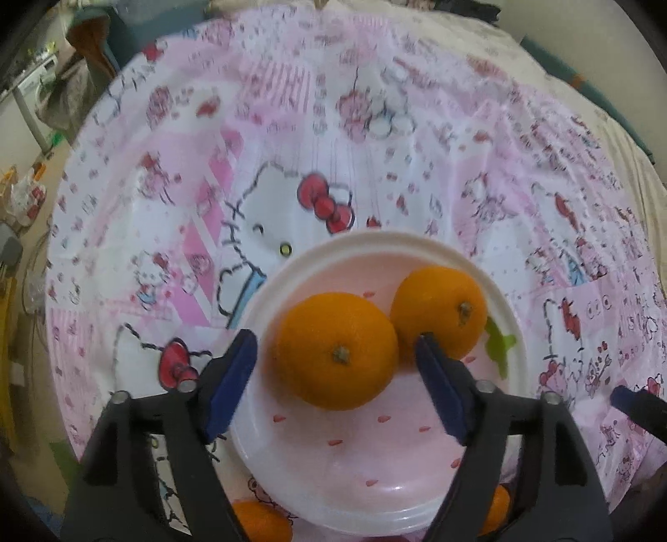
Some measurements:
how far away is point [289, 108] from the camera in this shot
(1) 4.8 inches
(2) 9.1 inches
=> 2
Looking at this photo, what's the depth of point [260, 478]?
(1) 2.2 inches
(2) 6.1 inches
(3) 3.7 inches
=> 3
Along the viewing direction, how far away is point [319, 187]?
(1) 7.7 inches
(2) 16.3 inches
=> 1
